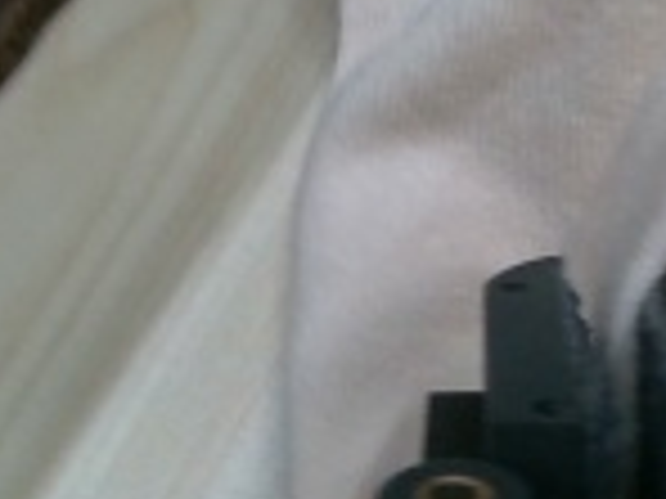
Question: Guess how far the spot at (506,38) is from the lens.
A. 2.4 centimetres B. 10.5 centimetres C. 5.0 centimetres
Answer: B

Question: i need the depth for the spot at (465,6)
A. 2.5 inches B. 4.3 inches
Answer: B

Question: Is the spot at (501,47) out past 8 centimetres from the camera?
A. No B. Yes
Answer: B

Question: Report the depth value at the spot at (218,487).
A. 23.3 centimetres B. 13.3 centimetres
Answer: B

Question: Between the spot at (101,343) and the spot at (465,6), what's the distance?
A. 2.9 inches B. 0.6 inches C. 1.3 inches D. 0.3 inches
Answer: A

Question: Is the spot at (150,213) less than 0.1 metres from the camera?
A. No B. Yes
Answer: A

